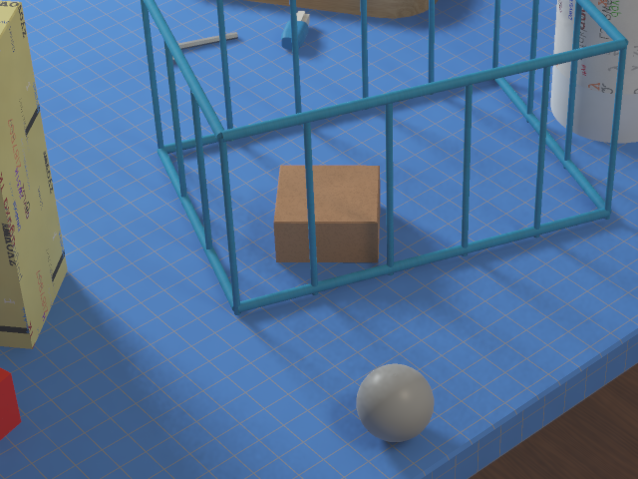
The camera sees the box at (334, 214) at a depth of 1016 mm.
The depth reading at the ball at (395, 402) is 881 mm.
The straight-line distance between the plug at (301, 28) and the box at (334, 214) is 253 mm.
